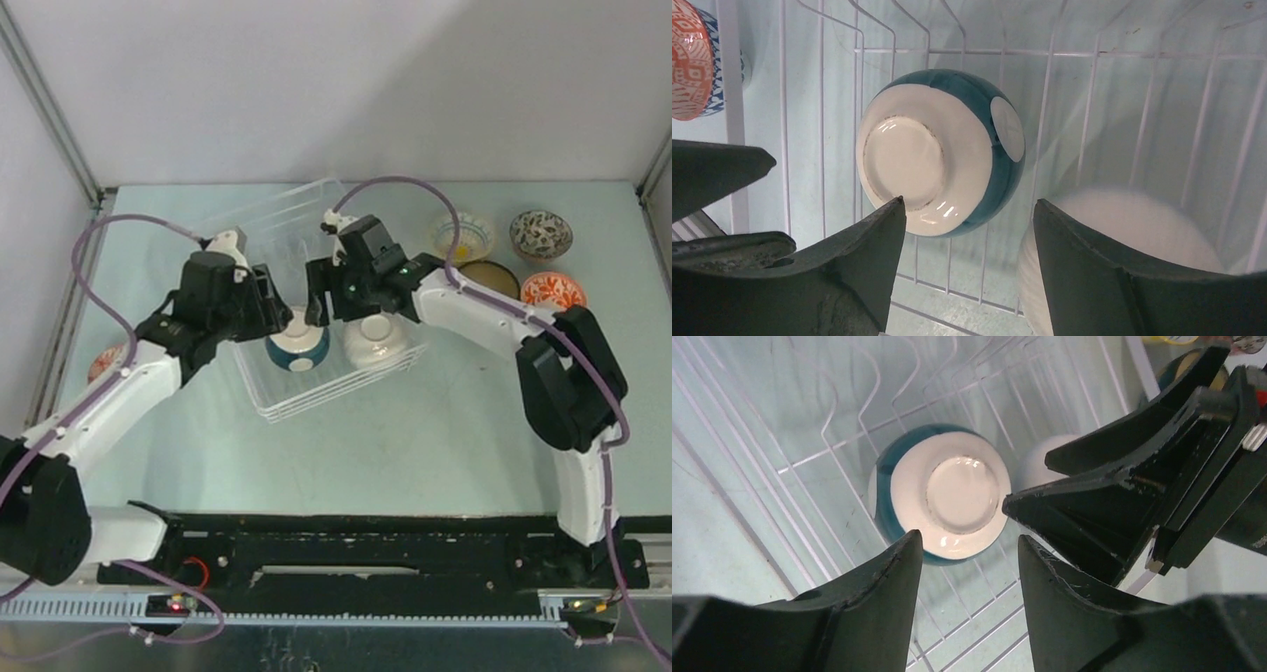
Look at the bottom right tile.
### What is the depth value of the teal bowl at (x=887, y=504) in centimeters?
20.1 centimeters

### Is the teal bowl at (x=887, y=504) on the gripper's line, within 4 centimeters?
No

